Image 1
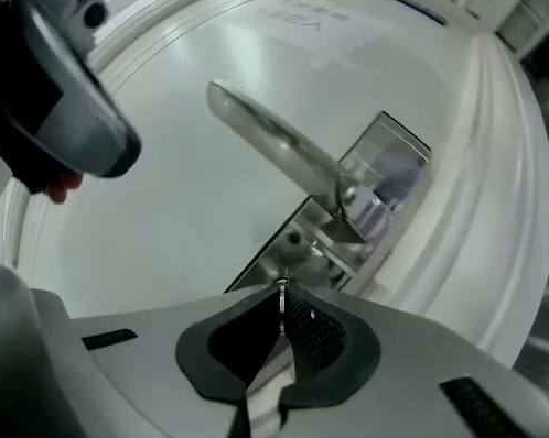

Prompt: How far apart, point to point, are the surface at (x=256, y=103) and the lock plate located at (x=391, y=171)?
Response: 5.1in

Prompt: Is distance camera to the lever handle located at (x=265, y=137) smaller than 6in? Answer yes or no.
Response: yes

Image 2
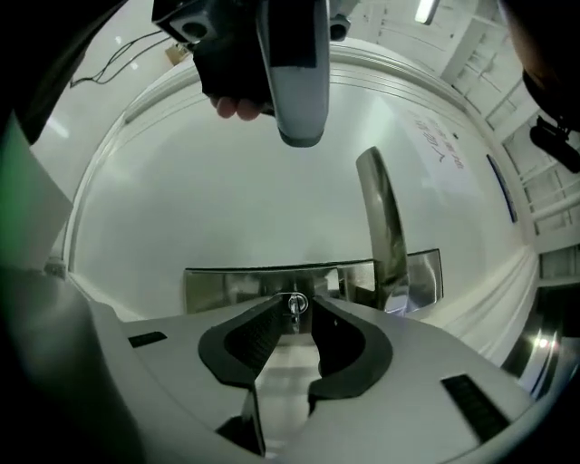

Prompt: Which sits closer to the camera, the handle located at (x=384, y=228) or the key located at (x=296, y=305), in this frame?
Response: the handle

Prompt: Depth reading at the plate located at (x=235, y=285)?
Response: 5.4in

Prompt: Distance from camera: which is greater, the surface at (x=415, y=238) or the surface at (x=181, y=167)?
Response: the surface at (x=181, y=167)

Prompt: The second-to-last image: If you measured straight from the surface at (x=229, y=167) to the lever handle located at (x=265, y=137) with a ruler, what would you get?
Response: 3.4in

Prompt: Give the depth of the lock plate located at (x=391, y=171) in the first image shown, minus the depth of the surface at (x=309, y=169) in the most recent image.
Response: -1.8in

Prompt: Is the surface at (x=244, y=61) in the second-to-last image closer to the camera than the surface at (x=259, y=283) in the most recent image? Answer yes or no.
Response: no

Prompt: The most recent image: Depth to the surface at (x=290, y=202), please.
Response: 6.5in

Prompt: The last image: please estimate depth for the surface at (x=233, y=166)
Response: 7.1in

